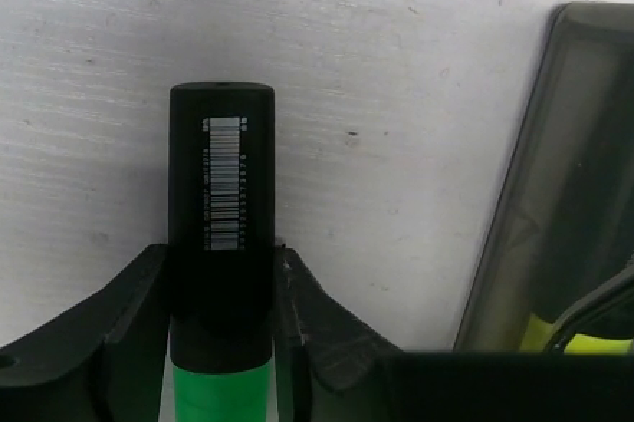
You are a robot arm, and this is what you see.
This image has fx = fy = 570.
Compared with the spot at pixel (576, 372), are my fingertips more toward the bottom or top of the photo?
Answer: Top.
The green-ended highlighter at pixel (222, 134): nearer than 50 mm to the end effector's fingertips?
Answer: Yep.
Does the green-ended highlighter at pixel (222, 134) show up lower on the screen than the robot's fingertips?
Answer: Nope.
